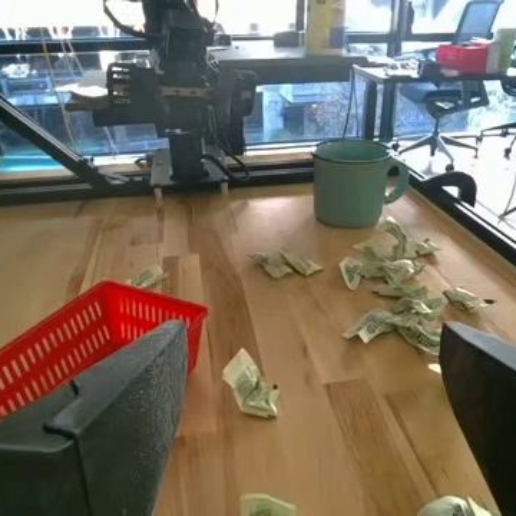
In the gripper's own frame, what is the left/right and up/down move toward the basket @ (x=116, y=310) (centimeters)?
Go 15.2 cm left and 13.3 cm down.
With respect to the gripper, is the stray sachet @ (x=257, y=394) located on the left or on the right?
Confirmed: left.
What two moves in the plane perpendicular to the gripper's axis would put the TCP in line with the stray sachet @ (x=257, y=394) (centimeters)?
Go 2.5 cm left and 17.8 cm down.
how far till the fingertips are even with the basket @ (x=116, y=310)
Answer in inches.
Roughly 11.0 in.
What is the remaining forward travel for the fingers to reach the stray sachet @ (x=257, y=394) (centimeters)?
About 21.9 cm, forward only.
